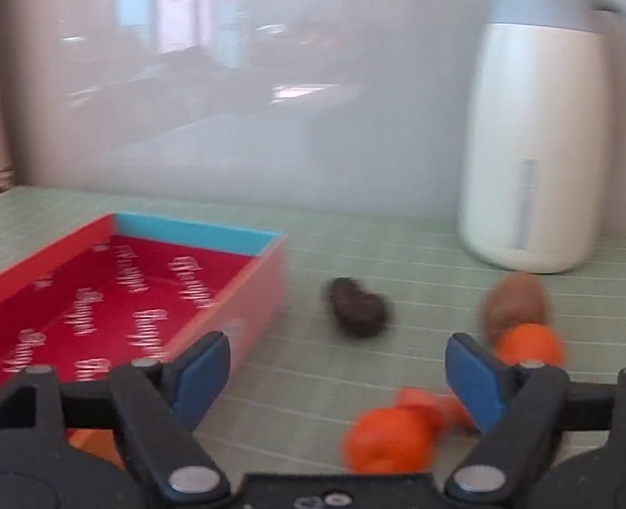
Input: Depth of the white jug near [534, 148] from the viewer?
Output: 34 cm
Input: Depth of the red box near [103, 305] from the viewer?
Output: 36 cm
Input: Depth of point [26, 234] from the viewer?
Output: 49 cm
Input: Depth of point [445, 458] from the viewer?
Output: 22 cm
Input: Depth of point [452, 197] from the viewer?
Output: 51 cm
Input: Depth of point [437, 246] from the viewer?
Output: 44 cm
